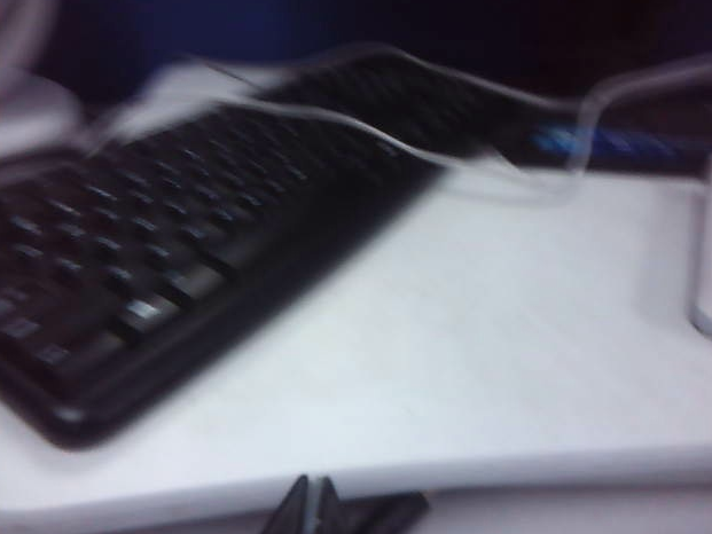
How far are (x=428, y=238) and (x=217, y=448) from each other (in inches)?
6.36

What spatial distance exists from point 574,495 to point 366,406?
94 mm

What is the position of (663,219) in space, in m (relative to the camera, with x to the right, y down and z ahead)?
(0.196, -0.030, 0.331)

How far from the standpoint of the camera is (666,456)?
188mm

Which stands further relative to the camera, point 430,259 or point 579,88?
point 579,88

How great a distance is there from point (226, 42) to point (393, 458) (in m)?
0.471

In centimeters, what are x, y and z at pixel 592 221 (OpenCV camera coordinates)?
(14.6, -2.8, 32.0)

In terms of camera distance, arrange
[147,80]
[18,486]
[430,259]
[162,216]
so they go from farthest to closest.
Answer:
[147,80] > [430,259] > [162,216] > [18,486]

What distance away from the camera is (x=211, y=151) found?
27.7cm

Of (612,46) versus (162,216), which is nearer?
(162,216)

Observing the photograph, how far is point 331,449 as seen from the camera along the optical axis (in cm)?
17.9

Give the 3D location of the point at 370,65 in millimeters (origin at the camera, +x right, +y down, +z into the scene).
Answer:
(12, -165, 429)

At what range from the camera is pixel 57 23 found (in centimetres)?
50.3

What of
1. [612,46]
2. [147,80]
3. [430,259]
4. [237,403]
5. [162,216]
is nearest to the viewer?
[237,403]

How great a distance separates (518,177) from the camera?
1.184ft

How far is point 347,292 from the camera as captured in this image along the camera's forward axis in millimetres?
246

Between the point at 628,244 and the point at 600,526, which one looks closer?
the point at 600,526

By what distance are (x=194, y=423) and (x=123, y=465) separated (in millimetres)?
25

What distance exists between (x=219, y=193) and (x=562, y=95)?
0.365 meters

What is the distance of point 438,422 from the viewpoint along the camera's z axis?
0.191m

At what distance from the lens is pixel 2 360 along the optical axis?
0.568 feet

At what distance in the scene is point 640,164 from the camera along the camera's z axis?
1.287 ft

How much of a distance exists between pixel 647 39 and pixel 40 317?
1.619ft
